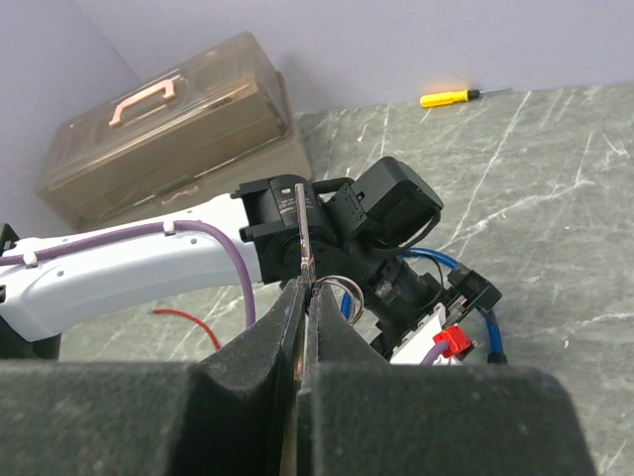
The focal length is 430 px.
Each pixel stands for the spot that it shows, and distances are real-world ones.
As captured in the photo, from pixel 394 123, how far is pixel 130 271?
1.893 feet

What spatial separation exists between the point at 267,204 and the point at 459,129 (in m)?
0.470

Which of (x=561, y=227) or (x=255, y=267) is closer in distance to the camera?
(x=255, y=267)

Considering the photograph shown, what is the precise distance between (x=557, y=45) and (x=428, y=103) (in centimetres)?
21.1

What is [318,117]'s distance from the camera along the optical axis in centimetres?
86.5

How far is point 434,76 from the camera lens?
0.733 metres

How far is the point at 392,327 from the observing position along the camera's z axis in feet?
1.317

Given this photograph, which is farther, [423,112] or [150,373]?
[423,112]

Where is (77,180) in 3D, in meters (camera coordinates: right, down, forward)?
(-0.378, -0.090, 0.682)

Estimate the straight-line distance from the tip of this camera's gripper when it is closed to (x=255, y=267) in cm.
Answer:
19.2

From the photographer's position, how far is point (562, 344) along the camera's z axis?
0.455 m

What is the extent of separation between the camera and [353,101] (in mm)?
837

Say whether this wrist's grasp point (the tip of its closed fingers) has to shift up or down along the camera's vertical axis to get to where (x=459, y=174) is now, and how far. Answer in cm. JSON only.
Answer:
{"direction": "up", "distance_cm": 11.5}

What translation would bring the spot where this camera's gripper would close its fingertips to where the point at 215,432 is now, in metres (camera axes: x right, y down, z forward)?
(-0.007, 0.001, -0.108)

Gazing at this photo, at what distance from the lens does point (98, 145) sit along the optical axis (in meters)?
0.683

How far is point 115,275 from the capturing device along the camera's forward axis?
0.315m

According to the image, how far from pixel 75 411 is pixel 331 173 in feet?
2.414

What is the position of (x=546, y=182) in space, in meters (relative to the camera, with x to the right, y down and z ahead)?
(0.313, -0.075, 0.578)

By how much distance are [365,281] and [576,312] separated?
10.29 inches

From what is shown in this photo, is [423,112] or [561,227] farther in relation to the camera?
[423,112]

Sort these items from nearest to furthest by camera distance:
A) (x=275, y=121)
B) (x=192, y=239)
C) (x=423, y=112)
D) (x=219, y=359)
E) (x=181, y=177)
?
(x=219, y=359), (x=192, y=239), (x=275, y=121), (x=181, y=177), (x=423, y=112)

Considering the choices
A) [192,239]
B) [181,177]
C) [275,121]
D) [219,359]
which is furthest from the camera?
[181,177]

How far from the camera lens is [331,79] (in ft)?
2.664

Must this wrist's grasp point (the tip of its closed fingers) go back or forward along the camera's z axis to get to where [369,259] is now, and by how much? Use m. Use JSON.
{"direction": "forward", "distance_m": 0.225}

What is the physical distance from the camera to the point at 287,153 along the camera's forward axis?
2.260ft

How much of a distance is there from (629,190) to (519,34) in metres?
0.278

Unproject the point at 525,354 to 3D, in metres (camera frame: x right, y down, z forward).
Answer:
(0.228, 0.127, 0.463)
